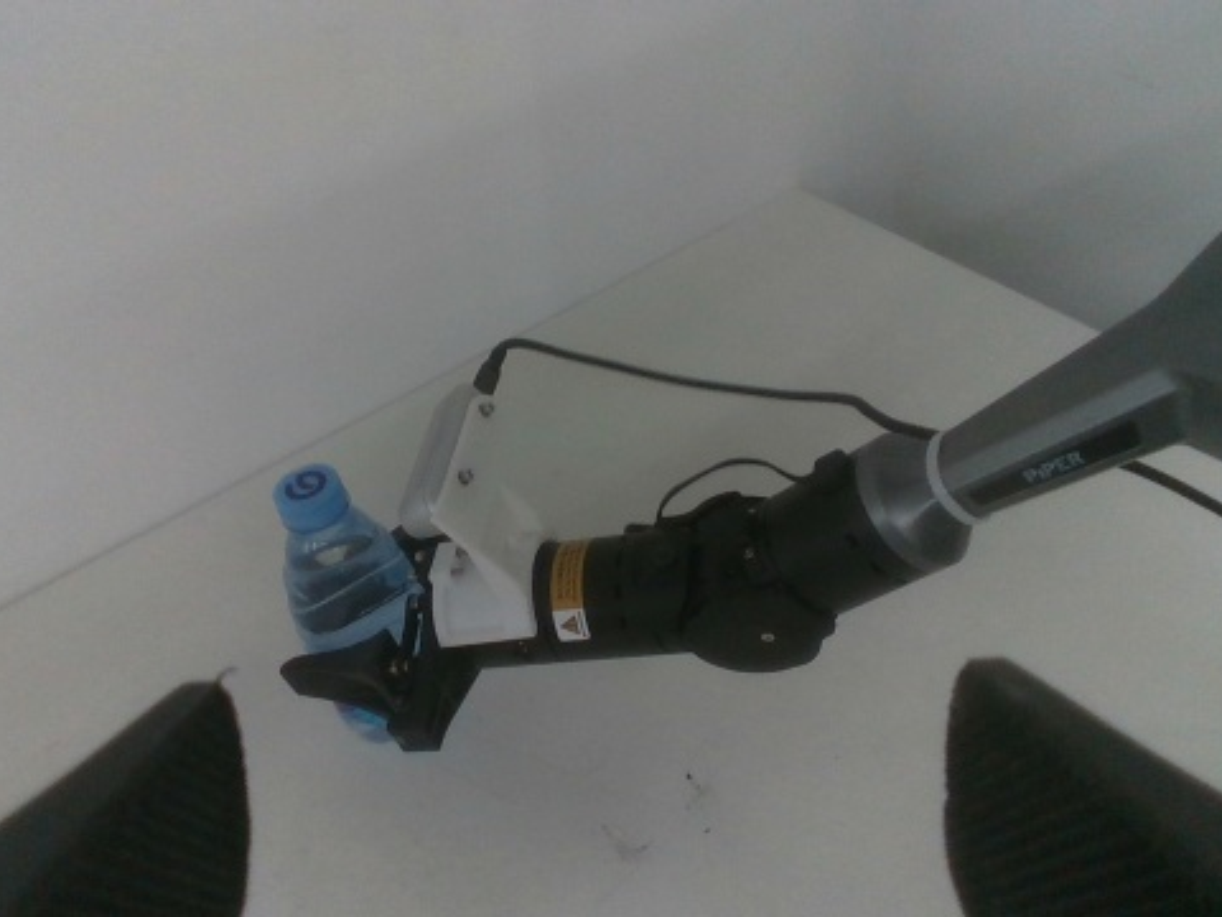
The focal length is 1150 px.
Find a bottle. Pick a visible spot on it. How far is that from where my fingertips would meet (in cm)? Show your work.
Where the fingertips would meet: pixel (606, 742), depth ~ 11.9 cm
Bottle: pixel (344, 574), depth ~ 51.9 cm
Ahead = object depth - fingertip depth = 51.9 - 11.9 = 40.0 cm
Right of the fingertips ~ -10.5 cm
Down from the fingertips ~ 2.1 cm
Straight-line distance = sqrt(ahead**2 + right**2 + down**2) = sqrt(40.0**2 + (-10.5)**2 + 2.1**2) = 41.4 cm
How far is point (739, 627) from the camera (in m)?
0.46
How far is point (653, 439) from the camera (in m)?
0.76
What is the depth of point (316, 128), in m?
0.66
